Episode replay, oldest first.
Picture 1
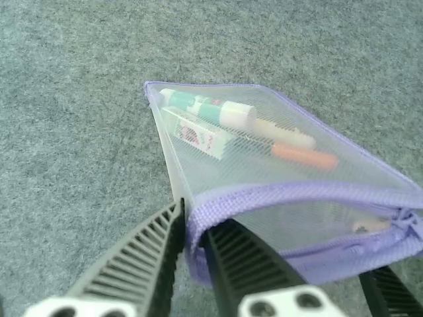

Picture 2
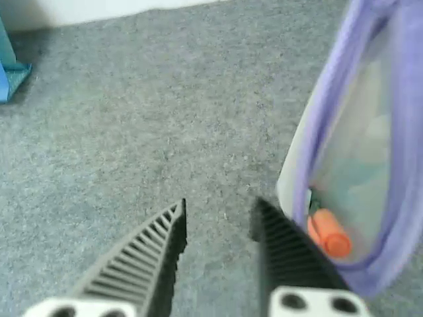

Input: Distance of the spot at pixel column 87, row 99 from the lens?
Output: 0.419 m
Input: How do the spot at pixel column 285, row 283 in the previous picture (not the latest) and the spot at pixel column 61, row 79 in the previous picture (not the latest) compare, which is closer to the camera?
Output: the spot at pixel column 285, row 283 in the previous picture (not the latest)
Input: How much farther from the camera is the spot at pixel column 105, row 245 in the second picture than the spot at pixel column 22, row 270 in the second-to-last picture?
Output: 0.074 m
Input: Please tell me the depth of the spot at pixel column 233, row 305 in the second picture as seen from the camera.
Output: 0.277 m
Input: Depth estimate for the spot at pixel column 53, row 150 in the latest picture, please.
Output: 0.384 m
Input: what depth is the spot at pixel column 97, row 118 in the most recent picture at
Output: 0.400 m
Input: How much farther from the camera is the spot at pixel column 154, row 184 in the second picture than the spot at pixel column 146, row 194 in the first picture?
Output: 0.072 m
